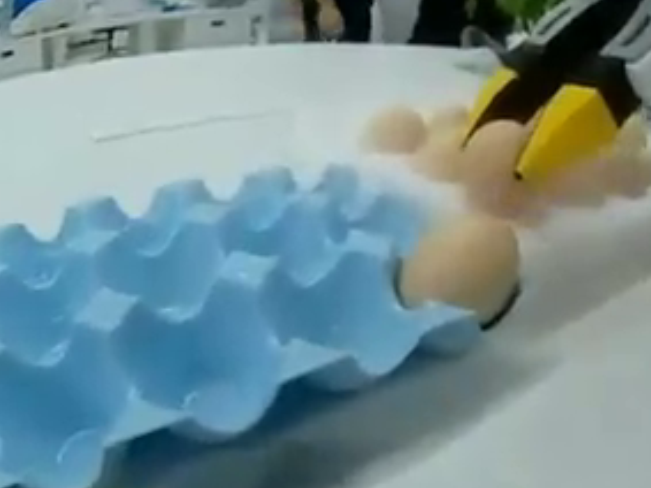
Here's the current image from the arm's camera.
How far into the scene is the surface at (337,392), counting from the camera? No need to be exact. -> Its depth is about 7 inches.
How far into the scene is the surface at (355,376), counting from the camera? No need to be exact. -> Its depth is about 6 inches.
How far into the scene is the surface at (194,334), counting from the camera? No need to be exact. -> Its depth is about 6 inches.
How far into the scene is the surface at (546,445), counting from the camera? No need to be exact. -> Its depth is about 6 inches.
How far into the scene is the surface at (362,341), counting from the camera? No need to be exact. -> Its depth is about 6 inches.
